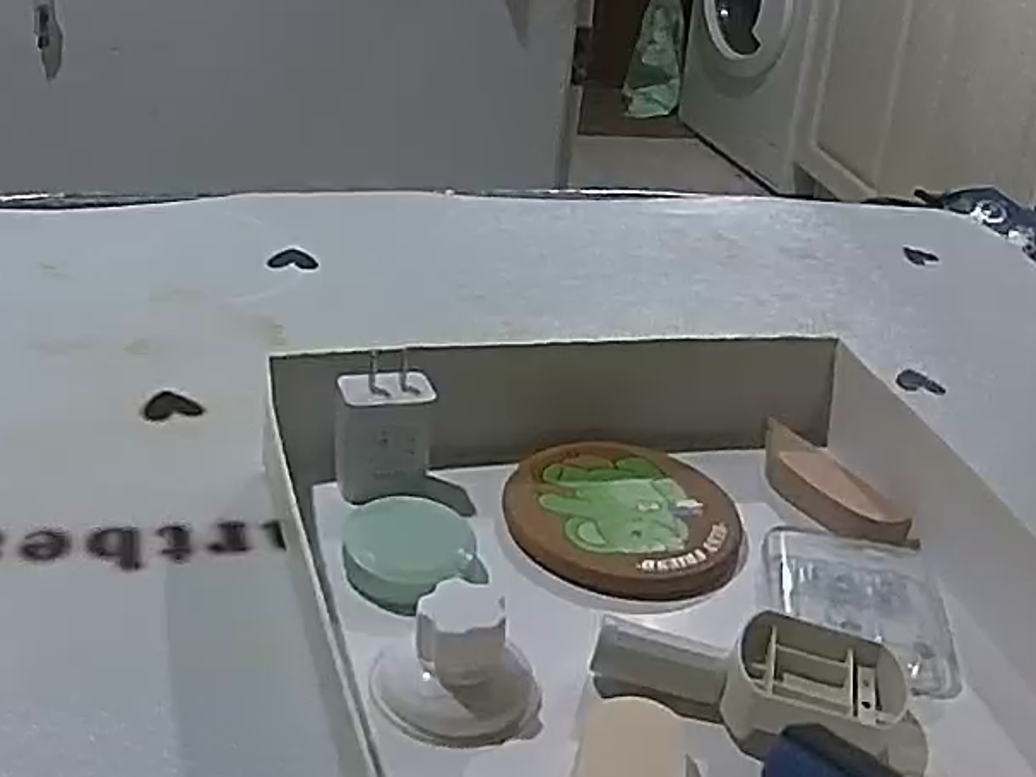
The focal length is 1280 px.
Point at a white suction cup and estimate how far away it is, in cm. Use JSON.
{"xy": [456, 664], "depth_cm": 40.1}
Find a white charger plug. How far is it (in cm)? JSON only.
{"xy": [382, 423], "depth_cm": 49.7}
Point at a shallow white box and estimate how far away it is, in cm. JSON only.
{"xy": [1004, 616], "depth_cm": 44.5}
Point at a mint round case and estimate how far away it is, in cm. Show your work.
Location: (404, 548)
Edge pixels: (342, 573), (475, 531)
Size in pixels = sqrt((475 - 342)^2 + (573 - 531)^2) = 139 px
Real size ≈ 5.3 cm
Depth = focal length * real size / size in pixels = 1280 * 5.3 / 139 = 48.8 cm
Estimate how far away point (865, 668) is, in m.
0.42
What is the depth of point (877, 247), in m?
0.79
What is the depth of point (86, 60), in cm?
130.4
